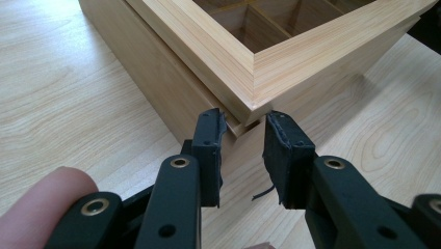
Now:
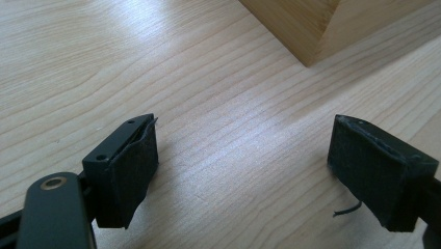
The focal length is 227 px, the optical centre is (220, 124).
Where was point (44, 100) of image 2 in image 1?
out of view
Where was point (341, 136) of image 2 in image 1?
on the gripper
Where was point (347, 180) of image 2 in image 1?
on the gripper
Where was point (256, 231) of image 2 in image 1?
out of view
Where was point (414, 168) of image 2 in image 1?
on the gripper
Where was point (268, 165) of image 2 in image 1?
out of view
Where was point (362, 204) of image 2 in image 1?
on the gripper
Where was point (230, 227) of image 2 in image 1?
out of view
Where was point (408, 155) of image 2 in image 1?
on the gripper
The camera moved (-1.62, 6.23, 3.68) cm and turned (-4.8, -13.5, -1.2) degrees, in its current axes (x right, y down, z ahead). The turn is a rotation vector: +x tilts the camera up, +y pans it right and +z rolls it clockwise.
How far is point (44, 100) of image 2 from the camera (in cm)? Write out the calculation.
Match in image 1: out of view, so can't triangulate
Estimated depth ≈ 11.7 cm
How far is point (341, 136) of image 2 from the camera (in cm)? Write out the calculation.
Match in image 1: it moves with the camera, so can't triangulate
Estimated depth ≈ 8.1 cm
